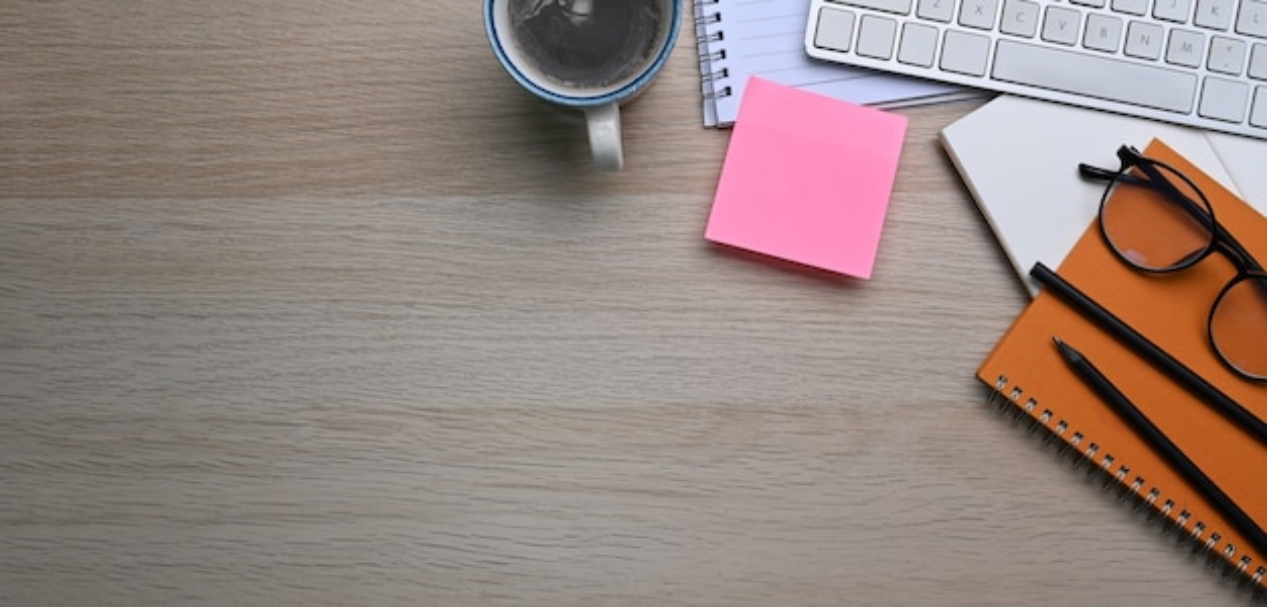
The pink sticky note is roughly 8 centimeters across.
The eyeglass lens @ [1156, 221] is roughly 5 centimeters across.
The eyeglass lens @ [1156, 221] is at a depth of 85 centimeters.
